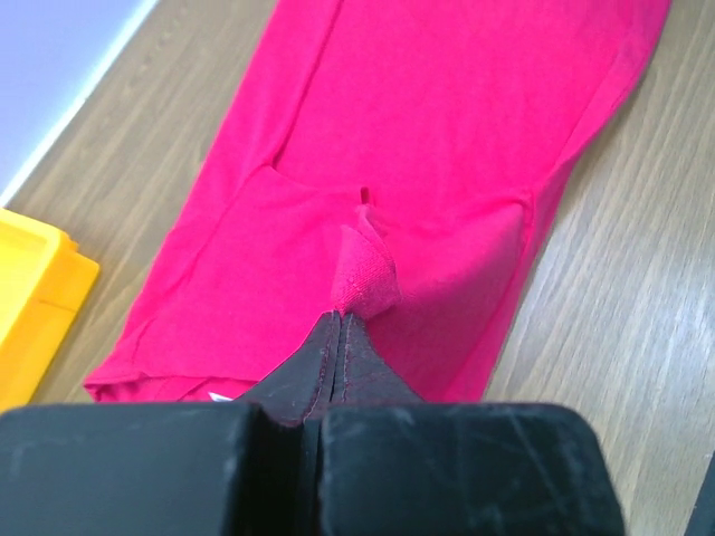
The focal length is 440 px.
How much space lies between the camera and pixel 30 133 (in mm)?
530

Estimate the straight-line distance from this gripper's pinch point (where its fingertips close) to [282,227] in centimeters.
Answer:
23.8

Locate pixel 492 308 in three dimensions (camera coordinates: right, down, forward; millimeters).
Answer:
(88, 23, 291)

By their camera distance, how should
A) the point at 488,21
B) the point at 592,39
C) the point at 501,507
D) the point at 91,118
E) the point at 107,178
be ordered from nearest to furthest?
the point at 501,507
the point at 592,39
the point at 488,21
the point at 107,178
the point at 91,118

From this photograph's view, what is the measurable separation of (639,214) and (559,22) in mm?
188

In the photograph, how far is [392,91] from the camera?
39.5cm

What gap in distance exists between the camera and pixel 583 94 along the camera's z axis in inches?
13.28

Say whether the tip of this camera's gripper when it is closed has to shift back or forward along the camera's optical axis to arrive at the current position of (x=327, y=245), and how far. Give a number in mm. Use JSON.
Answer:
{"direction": "forward", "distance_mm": 203}

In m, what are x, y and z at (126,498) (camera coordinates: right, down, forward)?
(-0.016, 0.015, 0.030)

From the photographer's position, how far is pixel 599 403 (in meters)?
0.267

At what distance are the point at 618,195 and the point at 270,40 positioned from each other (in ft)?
1.218

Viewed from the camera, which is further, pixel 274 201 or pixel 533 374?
pixel 274 201

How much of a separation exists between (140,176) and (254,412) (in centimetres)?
49.3

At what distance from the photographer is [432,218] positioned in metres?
0.335

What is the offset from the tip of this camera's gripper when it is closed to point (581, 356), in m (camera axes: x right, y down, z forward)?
(0.148, 0.037, 0.130)

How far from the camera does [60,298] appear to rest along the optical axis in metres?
0.394

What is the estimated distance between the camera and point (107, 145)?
498 millimetres

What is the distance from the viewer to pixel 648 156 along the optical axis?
31.0 centimetres

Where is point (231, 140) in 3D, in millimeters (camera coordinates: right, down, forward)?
(-126, -132, 427)

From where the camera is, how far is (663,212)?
294 mm

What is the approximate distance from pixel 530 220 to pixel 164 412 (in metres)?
0.311

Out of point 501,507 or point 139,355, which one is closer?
point 501,507

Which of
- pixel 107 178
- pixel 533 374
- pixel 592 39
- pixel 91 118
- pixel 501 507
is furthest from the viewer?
pixel 91 118

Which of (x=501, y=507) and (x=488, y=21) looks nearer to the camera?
(x=501, y=507)

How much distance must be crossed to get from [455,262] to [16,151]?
1.823 ft

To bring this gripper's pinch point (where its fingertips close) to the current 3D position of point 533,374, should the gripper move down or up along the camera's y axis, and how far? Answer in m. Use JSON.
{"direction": "down", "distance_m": 0.049}

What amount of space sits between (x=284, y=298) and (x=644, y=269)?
0.257 meters
